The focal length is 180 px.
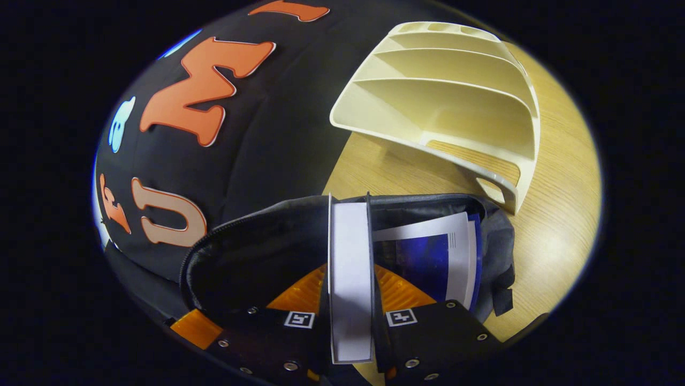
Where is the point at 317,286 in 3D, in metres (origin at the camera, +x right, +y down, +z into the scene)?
(-0.018, 0.069, 0.104)

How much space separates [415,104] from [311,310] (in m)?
0.279

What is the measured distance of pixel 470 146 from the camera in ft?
0.662

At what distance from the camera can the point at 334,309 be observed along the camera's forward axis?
90mm

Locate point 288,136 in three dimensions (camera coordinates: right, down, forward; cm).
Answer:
(-15.5, -19.4, 44.1)

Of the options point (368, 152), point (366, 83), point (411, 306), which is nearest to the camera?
point (411, 306)

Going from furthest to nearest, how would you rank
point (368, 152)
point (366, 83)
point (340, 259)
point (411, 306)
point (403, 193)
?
point (368, 152)
point (403, 193)
point (366, 83)
point (340, 259)
point (411, 306)

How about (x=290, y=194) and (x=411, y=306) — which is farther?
(x=290, y=194)

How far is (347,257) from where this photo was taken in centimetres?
11.1

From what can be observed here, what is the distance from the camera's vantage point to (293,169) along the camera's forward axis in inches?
20.04

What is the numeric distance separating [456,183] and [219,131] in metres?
0.523

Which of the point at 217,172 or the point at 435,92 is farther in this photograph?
the point at 217,172

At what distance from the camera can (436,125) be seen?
232mm

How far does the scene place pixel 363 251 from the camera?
11.3 centimetres

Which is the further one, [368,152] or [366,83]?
[368,152]

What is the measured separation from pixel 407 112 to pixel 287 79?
0.332 meters

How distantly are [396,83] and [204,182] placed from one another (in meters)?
0.511

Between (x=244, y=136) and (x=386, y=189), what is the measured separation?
0.387m

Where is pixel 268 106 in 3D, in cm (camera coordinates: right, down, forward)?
(-19.5, -26.6, 35.7)

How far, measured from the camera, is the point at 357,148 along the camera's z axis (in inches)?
18.93

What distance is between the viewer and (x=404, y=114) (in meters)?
0.246

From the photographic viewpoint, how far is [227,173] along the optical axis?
0.403 m

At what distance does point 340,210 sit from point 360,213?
0.016 meters
